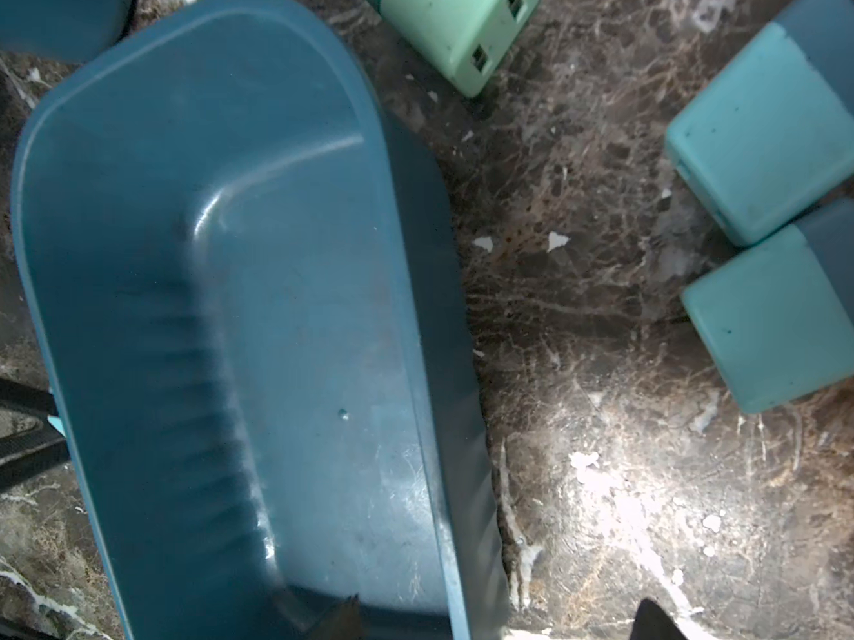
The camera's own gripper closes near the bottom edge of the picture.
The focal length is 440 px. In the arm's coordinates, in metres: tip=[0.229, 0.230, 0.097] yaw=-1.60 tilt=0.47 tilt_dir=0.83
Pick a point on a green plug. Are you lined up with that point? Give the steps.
Green plug: pixel (458, 17)
Going straight down, the gripper lands at: (568, 470)
Offset right in the image ≈ -0.033 m
Offset up in the image ≈ 0.143 m
Image right, in the arm's axes = (cos(yaw), sin(yaw)) = (cos(-1.60), sin(-1.60)) = (-0.029, -1.000)
Image up, in the arm's axes = (-sin(yaw), cos(yaw)) = (1.000, -0.029)
Move = offset right × image right + offset up × image up = -0.033 × (-0.029, -1.000) + 0.143 × (1.000, -0.029) = (0.144, 0.029) m
Goal = tip + move = (0.229, 0.230) + (0.144, 0.029) = (0.373, 0.259) m
Distance to move = √(0.144² + 0.029²) = 0.147 m
Lined up (within 0.02 m)? 0.147 ≥ 0.02, so no
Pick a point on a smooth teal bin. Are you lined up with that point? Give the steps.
Smooth teal bin: pixel (239, 267)
Going straight down, the gripper lands at: (568, 470)
Offset right in the image ≈ -0.154 m
Offset up in the image ≈ 0.076 m
Image right, in the arm's axes = (cos(yaw), sin(yaw)) = (cos(-1.60), sin(-1.60)) = (-0.029, -1.000)
Image up, in the arm's axes = (-sin(yaw), cos(yaw)) = (1.000, -0.029)
Move = offset right × image right + offset up × image up = -0.154 × (-0.029, -1.000) + 0.076 × (1.000, -0.029) = (0.080, 0.152) m
Goal = tip + move = (0.229, 0.230) + (0.080, 0.152) = (0.309, 0.382) m
Distance to move = √(0.080² + 0.152²) = 0.172 m
Lined up (within 0.02 m)? 0.172 ≥ 0.02, so no
